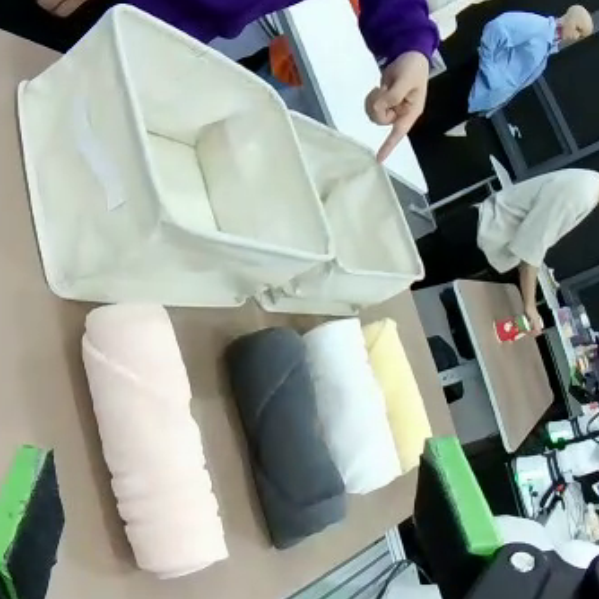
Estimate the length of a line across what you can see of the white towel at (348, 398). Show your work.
Actual size ≈ 20.6 cm
Edges: (328, 323), (373, 489)
Size in the image = √((373 - 328)² + (489 - 323)²) = 172 px
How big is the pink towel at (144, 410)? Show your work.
Actual size ≈ 21.4 cm
Edges: (120, 306), (183, 575)
Size in the image = √((183 - 120)² + (575 - 306)²) = 276 px
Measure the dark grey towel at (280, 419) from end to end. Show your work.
Actual size ≈ 20.9 cm
Edges: (257, 331), (312, 534)
Size in the image = √((312 - 257)² + (534 - 331)²) = 210 px
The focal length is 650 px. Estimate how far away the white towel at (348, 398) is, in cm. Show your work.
Distance from the camera = focal length · actual size / size in the image = 650 · 20.6 / 172 = 77.8 cm
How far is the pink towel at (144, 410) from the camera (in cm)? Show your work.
Distance from the camera = focal length · actual size / size in the image = 650 · 21.4 / 276 = 50.4 cm
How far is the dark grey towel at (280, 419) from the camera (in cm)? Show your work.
Distance from the camera = focal length · actual size / size in the image = 650 · 20.9 / 210 = 64.7 cm
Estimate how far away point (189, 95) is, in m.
0.681
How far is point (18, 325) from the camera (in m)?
0.485
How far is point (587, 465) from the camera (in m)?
1.880
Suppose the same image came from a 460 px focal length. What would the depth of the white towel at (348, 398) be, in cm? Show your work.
Distance from the camera = focal length · actual size / size in the image = 460 · 20.6 / 172 = 55.1 cm
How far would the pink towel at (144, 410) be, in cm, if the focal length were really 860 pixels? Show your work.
Distance from the camera = focal length · actual size / size in the image = 860 · 21.4 / 276 = 66.7 cm
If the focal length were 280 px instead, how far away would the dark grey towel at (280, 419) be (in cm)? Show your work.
Distance from the camera = focal length · actual size / size in the image = 280 · 20.9 / 210 = 27.9 cm
